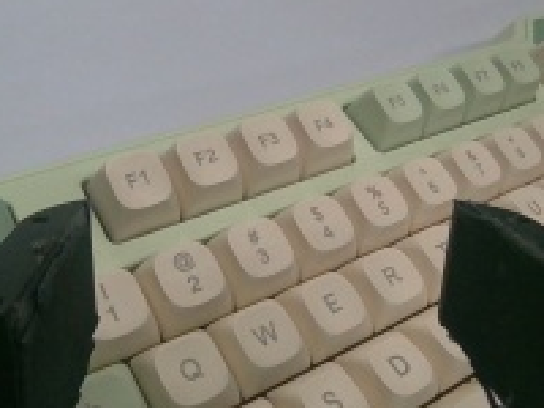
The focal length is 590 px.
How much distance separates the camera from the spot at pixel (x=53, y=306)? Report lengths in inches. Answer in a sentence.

The spot at pixel (x=53, y=306) appears at a camera distance of 2.9 inches.

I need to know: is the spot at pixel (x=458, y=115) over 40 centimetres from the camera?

no

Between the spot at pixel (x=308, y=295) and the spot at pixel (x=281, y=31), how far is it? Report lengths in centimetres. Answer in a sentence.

The actual distance between the spot at pixel (x=281, y=31) and the spot at pixel (x=308, y=295) is close to 15.9 centimetres.

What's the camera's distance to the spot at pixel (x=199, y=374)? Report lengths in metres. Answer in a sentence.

In this image, the depth of the spot at pixel (x=199, y=374) is roughly 0.116 metres.

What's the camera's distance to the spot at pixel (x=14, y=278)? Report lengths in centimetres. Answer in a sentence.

The estimated depth of the spot at pixel (x=14, y=278) from the camera is 6.9 centimetres.

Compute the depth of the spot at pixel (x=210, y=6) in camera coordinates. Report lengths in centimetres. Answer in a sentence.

The spot at pixel (x=210, y=6) is at a depth of 26.2 centimetres.

